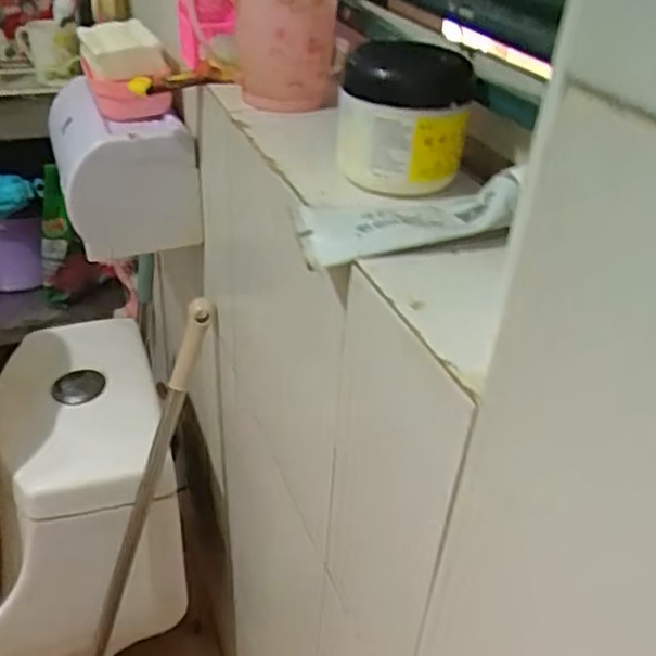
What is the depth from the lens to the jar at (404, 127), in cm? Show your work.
Opposite edges: (404, 40), (404, 197)
Actual size across the line of sight: about 9.6 cm
Size in pixels = 197 - 40 = 157 px
Focal length: about 680 px
Depth = focal length * actual size / size in pixels = 680 * 9.6 / 157 = 41.6 cm
